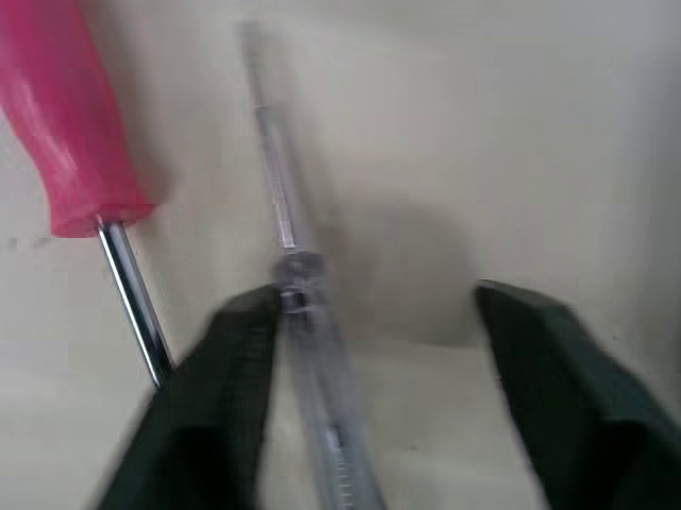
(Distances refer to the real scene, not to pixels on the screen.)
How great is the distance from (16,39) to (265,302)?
78 mm

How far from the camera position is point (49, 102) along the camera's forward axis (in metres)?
0.09

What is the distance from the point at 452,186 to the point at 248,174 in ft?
0.17

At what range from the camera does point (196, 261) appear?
0.338 feet

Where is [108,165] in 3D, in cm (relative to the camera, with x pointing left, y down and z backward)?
(5.3, -2.0, -9.4)

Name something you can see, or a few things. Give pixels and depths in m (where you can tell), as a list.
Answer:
- slim clear-handled screwdriver (285, 227)
- pink-handled screwdriver (75, 139): 0.091 m

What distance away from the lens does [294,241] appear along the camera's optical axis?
0.10 meters

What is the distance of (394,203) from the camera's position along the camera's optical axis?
0.11 meters

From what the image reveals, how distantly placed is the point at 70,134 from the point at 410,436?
0.329 feet

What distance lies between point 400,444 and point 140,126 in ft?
0.33

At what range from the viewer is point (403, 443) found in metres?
0.09

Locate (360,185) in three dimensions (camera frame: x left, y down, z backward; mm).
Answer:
(-4, -17, -106)

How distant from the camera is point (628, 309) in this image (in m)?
0.10

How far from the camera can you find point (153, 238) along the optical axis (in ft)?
0.34

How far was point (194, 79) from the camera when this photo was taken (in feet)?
0.36
